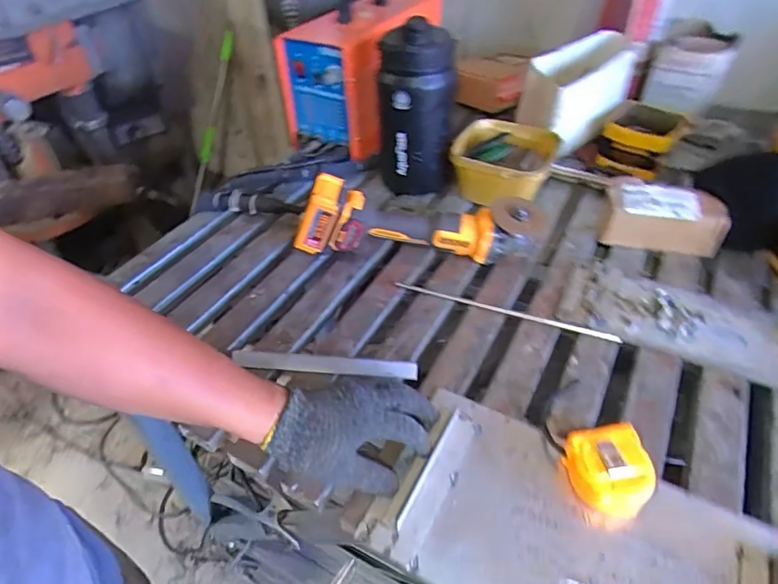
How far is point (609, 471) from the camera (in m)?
0.48
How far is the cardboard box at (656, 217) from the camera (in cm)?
77.1
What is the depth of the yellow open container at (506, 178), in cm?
88.6
